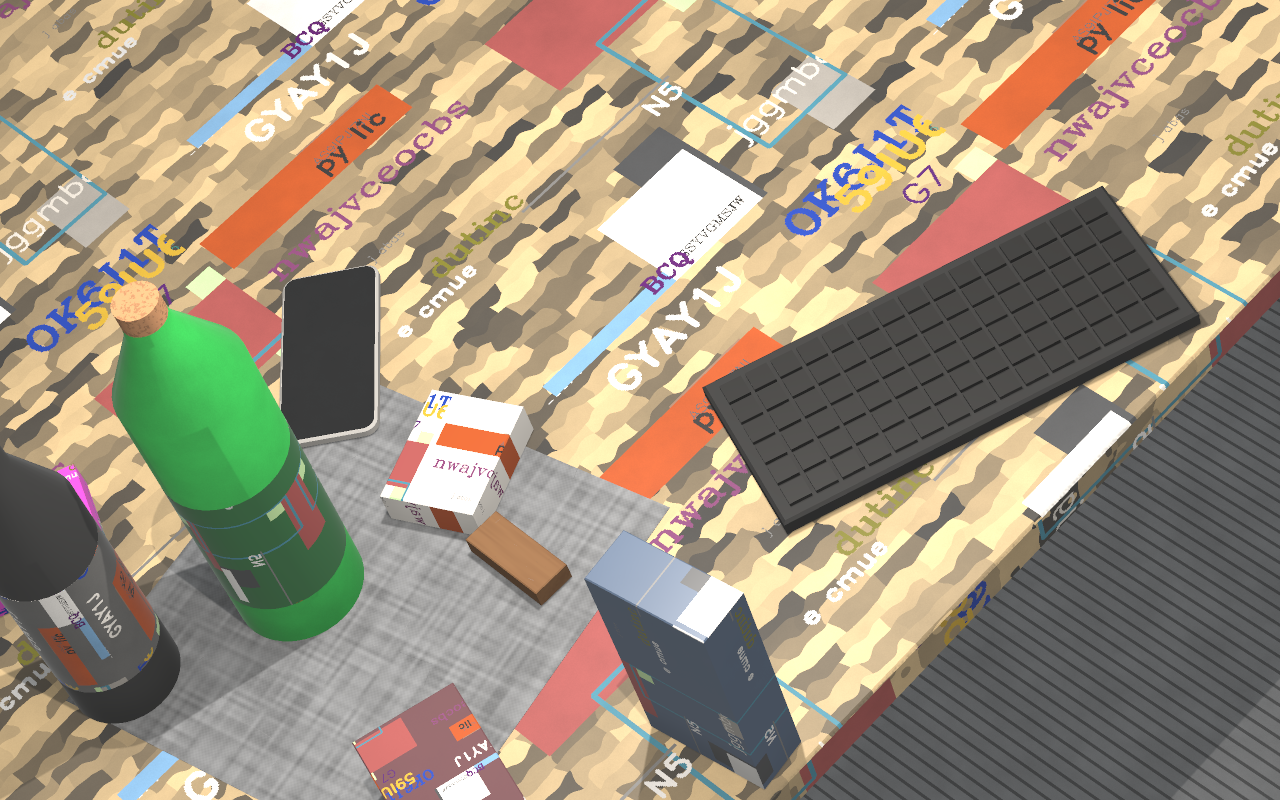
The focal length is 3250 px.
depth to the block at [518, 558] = 2.10 m
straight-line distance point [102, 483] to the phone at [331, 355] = 0.18 m
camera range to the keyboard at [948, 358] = 2.11 m
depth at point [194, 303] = 2.32 m
